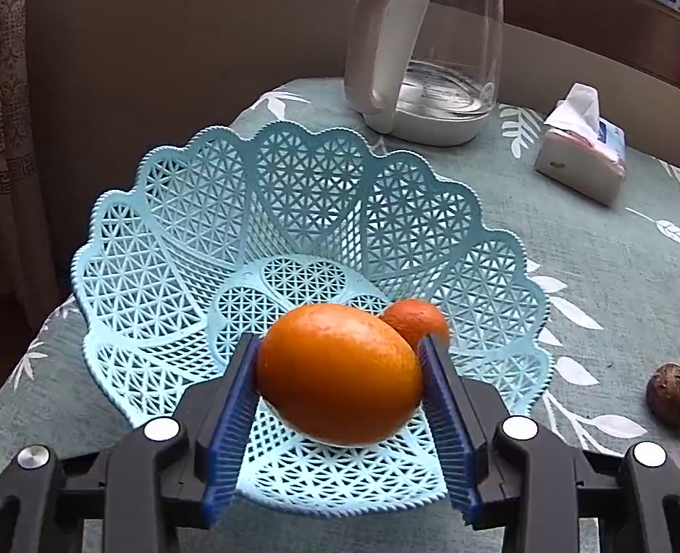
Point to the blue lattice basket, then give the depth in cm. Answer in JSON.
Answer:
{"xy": [169, 252], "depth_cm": 21.7}

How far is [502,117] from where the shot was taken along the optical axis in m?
0.49

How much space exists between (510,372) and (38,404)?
0.21m

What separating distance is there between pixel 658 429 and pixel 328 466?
0.20m

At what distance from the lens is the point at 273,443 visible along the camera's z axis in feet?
0.57

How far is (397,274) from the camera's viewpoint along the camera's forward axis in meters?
0.26

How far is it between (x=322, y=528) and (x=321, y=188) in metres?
0.19

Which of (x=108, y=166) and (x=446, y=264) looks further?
(x=108, y=166)

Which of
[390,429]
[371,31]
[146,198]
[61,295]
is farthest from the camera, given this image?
[61,295]

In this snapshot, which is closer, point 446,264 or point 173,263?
point 173,263

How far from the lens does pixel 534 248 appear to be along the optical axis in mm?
309

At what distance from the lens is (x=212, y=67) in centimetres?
64.1

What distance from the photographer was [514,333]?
206 millimetres

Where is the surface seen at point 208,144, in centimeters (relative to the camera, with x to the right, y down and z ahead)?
(-7.3, -7.2, 23.0)

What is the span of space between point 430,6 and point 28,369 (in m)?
0.41

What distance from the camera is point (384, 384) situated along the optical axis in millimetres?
104

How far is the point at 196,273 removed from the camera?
226 millimetres

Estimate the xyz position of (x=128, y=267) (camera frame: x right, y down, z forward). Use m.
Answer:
(-0.098, -0.002, 0.191)
